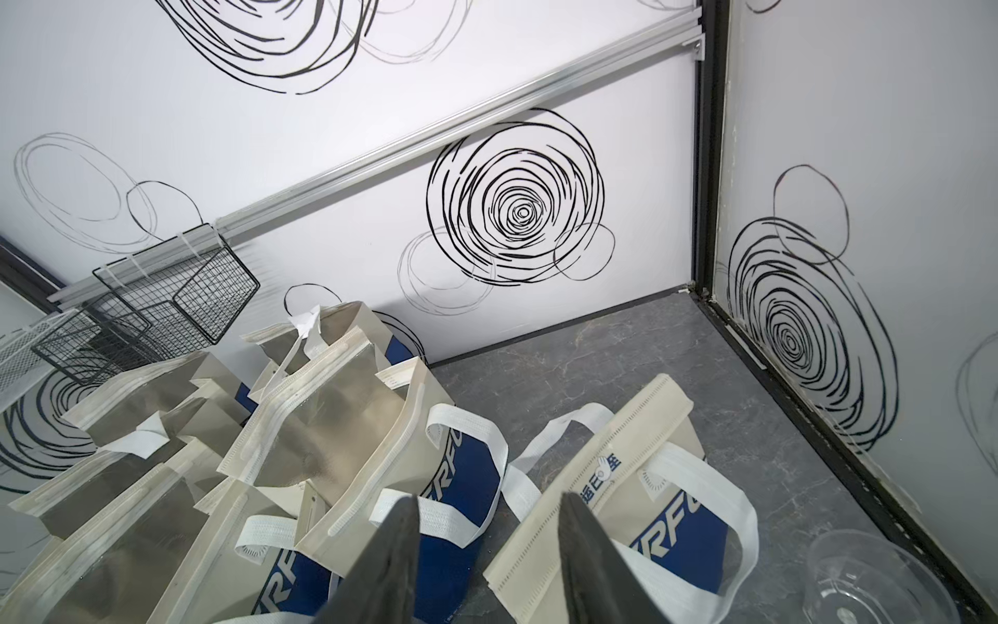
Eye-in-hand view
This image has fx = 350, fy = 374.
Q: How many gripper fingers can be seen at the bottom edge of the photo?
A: Two fingers.
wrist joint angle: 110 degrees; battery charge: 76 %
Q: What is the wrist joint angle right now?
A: The wrist joint angle is 110 degrees.
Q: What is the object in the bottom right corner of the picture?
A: It is a clear, round plastic container.
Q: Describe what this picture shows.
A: Several cream and blue bags with white handles sit on a dark grey floor, next to white walls decorated with black scribbled circles, with black wire baskets hanging from a rail on the left.
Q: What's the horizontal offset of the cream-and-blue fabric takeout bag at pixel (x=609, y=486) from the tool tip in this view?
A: 8.7 cm to the right.
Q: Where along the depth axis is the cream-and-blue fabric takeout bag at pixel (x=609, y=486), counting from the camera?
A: 25.6 cm.
